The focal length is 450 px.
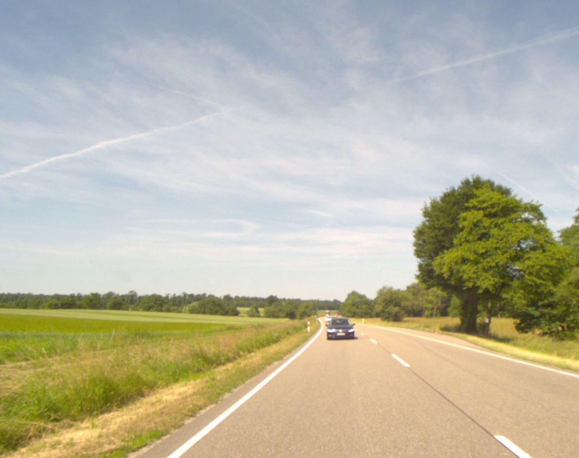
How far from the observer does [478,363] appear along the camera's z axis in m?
13.7

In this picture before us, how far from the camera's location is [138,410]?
8.39 metres

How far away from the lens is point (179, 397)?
31.1 ft

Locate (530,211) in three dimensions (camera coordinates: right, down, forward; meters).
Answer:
(17.88, -1.43, 31.79)

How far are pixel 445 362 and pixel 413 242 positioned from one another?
27.5 meters

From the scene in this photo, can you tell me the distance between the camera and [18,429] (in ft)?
20.8

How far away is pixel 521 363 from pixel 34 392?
13228 millimetres

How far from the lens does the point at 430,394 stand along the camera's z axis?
8343 mm

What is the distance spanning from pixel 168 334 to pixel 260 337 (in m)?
9.30

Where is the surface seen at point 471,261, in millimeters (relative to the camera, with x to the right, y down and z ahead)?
(13296, 2200, 31100)

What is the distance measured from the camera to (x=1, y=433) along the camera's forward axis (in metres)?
5.96

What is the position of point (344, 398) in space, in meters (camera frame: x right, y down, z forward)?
(1.14, 3.39, 8.51)

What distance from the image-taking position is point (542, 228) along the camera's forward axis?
32664mm

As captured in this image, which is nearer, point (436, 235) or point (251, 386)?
point (251, 386)

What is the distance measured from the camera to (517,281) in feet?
96.7

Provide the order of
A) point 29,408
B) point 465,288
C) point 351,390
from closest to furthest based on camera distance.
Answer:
point 29,408
point 351,390
point 465,288

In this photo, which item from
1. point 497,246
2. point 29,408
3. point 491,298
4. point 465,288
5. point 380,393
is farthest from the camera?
point 465,288

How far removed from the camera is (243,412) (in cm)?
768

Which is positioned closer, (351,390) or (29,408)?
(29,408)

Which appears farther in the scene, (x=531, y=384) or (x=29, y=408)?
(x=531, y=384)

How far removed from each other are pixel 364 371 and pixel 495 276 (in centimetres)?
2095

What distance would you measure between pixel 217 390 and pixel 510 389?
21.8ft

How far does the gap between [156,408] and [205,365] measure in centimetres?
617
